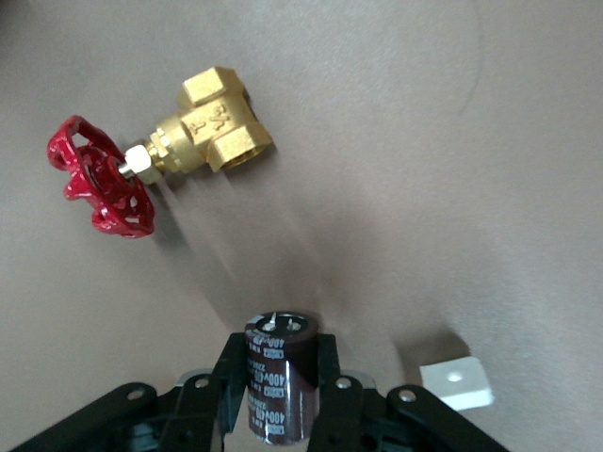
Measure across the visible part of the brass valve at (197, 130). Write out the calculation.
Actual size ~ 5.7 cm
Endpoints: (120, 171), (247, 104)
Size in the image = sqrt((247 - 120)**2 + (171 - 104)**2) = 144 px
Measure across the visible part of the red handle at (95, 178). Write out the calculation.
Actual size ~ 4.7 cm
Endpoints: (60, 127), (136, 237)
Size in the image = sqrt((136 - 60)**2 + (237 - 127)**2) = 134 px
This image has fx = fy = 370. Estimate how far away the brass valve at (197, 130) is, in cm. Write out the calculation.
Depth = focal length * actual size / size in the image = 370 * 5.7 / 144 = 14.6 cm
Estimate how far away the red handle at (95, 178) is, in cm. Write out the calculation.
Depth = focal length * actual size / size in the image = 370 * 4.7 / 134 = 13.0 cm
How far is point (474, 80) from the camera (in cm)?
14.3
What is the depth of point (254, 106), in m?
0.158
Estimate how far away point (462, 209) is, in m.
0.153
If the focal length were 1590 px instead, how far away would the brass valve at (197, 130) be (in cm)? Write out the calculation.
Depth = focal length * actual size / size in the image = 1590 * 5.7 / 144 = 62.9 cm
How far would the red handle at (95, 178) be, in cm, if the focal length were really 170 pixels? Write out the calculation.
Depth = focal length * actual size / size in the image = 170 * 4.7 / 134 = 6.0 cm
